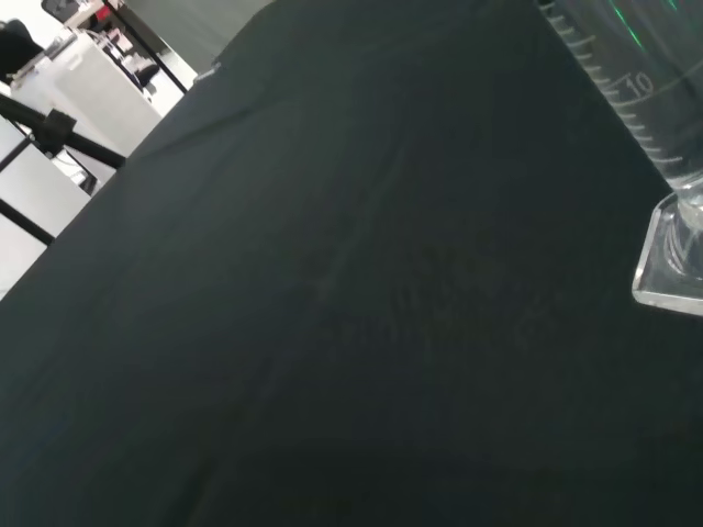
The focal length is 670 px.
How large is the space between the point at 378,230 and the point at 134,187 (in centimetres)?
42.3

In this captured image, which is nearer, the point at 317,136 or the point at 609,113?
the point at 609,113

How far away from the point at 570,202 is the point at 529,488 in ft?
0.395

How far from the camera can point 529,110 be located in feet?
1.086

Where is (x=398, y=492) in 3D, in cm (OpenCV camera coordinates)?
(1.4, 7.3, 21.7)

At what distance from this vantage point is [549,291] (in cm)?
23.8

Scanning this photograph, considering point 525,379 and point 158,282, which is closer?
point 525,379

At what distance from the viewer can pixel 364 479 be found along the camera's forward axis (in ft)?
0.751

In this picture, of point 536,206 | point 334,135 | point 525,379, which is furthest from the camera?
point 334,135

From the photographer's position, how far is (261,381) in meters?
0.305

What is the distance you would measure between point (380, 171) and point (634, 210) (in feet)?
0.549

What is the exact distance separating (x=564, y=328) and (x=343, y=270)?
0.132 metres

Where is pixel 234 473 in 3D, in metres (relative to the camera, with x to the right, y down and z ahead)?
(-0.048, 0.084, 0.272)

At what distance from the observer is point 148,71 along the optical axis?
3912 mm

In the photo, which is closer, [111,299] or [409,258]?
[409,258]

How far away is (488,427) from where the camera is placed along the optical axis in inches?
8.39

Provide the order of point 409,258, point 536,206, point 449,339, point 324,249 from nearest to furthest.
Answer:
point 449,339 → point 536,206 → point 409,258 → point 324,249

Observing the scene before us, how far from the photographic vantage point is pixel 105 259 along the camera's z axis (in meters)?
0.569

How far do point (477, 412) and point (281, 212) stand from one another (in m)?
0.236

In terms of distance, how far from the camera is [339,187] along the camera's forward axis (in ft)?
1.311

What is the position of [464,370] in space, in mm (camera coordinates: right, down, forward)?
(39, 37, 236)

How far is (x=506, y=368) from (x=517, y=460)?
0.035 metres

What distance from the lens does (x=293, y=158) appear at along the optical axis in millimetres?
477
